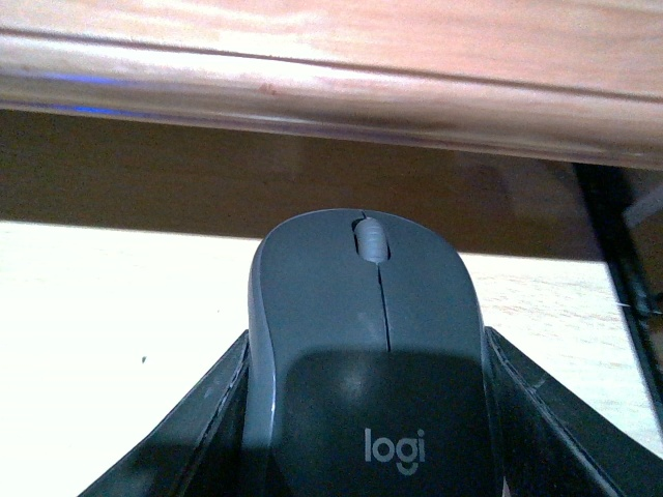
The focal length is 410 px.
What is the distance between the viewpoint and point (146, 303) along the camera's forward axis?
0.463 ft

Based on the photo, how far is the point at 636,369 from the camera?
0.15 metres

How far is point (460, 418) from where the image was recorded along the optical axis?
0.264ft

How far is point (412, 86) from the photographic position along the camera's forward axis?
96 millimetres

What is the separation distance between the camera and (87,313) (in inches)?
5.42

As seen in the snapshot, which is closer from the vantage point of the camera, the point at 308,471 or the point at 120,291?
the point at 308,471

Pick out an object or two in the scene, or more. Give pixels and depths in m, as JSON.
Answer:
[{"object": "mouse", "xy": [368, 343], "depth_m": 0.083}]

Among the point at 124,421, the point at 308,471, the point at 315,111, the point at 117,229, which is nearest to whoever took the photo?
the point at 308,471

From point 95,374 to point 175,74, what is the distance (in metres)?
0.09

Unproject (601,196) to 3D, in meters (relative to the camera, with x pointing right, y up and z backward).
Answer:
(0.121, 0.026, -0.184)

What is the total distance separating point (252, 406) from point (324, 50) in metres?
0.08

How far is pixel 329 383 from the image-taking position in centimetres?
7.8

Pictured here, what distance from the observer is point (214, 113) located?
96 millimetres

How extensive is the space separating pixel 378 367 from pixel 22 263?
0.14 m

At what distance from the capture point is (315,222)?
0.10 meters

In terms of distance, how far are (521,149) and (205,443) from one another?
0.10m

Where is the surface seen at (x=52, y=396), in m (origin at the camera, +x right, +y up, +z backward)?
(-0.084, -0.043, -0.123)

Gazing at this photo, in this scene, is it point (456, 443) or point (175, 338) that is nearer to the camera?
point (456, 443)
